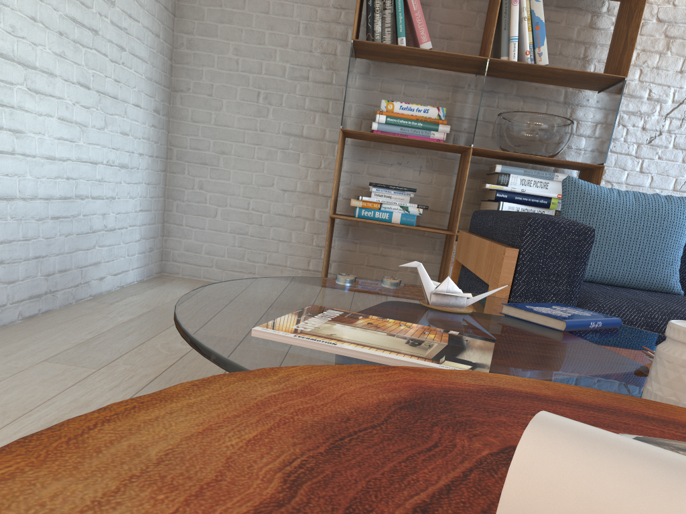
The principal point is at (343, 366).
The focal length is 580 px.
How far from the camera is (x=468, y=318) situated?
1.17 m

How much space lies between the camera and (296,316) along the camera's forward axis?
2.97 ft

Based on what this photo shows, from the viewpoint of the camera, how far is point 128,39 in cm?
269

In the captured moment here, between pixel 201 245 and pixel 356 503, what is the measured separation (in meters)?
3.39

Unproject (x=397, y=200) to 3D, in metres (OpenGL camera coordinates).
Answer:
(0.29, 0.88, -3.12)

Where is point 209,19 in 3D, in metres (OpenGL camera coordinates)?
(-0.73, 1.89, -3.18)

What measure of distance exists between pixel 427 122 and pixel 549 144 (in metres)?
0.62

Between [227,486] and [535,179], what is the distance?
3.04 metres

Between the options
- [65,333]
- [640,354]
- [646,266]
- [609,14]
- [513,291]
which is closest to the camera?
[640,354]

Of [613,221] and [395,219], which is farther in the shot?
[395,219]

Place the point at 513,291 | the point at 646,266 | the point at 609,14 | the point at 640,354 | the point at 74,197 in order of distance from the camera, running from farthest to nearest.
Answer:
the point at 609,14
the point at 74,197
the point at 646,266
the point at 513,291
the point at 640,354

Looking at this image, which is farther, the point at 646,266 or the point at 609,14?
the point at 609,14

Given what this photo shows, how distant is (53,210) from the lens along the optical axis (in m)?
2.28

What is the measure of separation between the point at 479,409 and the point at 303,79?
3.18m

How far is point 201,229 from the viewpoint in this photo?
11.4ft

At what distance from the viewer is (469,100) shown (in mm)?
3206

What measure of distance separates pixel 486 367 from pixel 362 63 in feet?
9.63

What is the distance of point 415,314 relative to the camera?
3.69 ft

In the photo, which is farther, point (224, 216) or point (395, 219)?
point (224, 216)

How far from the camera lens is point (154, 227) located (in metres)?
3.34

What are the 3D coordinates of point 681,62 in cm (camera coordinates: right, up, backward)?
(179, 161, -309)

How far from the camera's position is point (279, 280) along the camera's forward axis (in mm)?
1307

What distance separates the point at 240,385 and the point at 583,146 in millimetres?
3322
